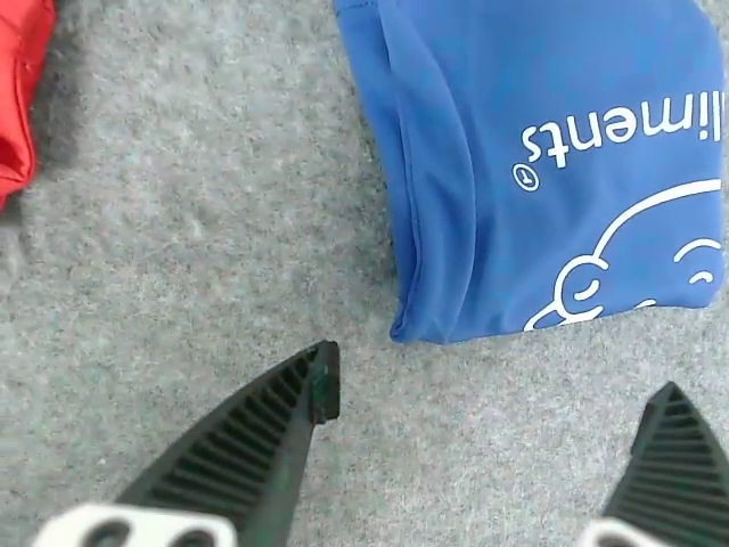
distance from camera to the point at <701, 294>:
22.3cm
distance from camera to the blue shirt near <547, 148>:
20.4cm
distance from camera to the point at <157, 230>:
20.0cm
